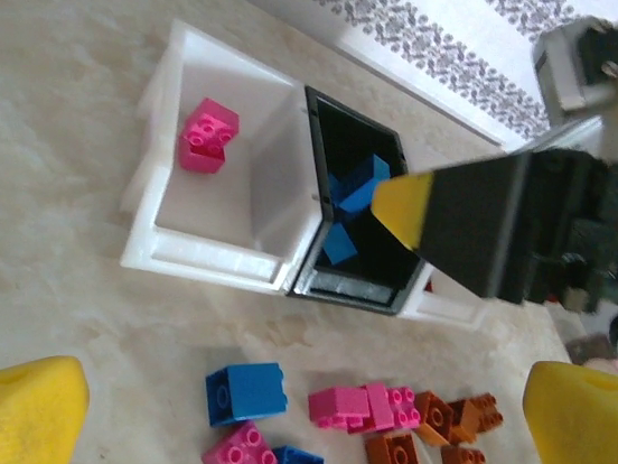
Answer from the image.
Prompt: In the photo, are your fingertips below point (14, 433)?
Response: no

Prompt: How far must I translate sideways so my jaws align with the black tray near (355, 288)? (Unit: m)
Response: 0.042 meters to the right

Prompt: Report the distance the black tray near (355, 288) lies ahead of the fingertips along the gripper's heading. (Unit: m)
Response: 0.232 meters

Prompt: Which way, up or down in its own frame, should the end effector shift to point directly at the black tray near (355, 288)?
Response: down

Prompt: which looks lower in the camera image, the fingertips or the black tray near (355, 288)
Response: the fingertips

